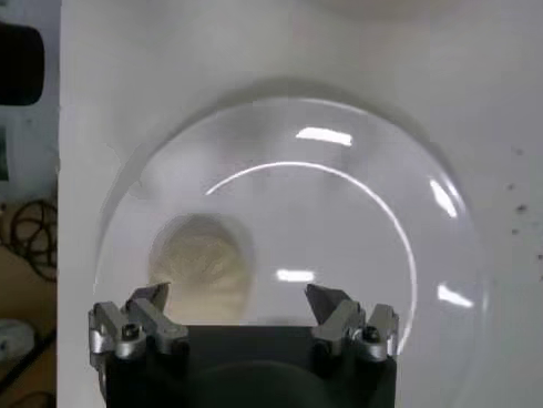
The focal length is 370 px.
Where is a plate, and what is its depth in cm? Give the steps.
Pixel: (331, 195)
Edge pixels: (125, 167), (485, 295)
Size in pixels = sqrt((485 - 125)^2 + (295 - 167)^2) = 382 px
Actual size: about 32.3 cm
Depth = focal length * actual size / size in pixels = 370 * 32.3 / 382 = 31.3 cm
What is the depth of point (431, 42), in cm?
31.1
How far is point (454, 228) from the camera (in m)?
0.30
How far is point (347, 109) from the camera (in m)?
0.29
